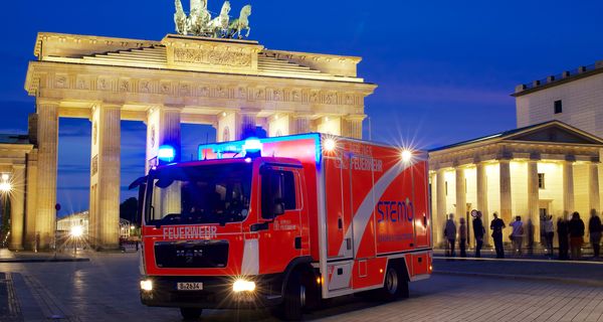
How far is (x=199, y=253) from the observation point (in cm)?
1320

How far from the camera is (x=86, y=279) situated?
25094 mm

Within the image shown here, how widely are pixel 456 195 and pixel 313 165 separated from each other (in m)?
42.9

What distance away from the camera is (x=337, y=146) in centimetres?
1532

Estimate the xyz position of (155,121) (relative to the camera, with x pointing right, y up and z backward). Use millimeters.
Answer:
(-11425, 3102, -59750)

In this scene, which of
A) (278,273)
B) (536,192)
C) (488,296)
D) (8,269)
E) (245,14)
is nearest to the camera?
(278,273)

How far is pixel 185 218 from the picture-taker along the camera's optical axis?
13.4 meters

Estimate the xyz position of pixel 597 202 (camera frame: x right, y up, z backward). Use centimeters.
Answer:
(2118, -298, -5472)

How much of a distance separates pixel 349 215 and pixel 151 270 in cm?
418

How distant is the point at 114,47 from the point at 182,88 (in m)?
5.86

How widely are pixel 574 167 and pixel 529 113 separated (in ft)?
54.8

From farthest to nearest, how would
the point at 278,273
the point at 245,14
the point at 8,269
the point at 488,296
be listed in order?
the point at 245,14, the point at 8,269, the point at 488,296, the point at 278,273

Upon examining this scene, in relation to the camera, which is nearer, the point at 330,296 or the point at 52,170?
the point at 330,296

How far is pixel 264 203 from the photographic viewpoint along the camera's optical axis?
1317cm

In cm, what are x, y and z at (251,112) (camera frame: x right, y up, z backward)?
(-392, 384, -6031)

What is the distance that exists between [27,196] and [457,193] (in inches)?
1198

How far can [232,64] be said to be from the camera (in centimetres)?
6016

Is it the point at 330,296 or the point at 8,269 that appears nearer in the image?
the point at 330,296

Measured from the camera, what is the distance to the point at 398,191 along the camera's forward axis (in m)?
17.9

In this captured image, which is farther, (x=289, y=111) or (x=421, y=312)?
(x=289, y=111)

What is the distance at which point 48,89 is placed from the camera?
54.1 metres

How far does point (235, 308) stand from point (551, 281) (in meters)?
11.7

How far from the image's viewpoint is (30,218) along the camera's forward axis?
52469 mm
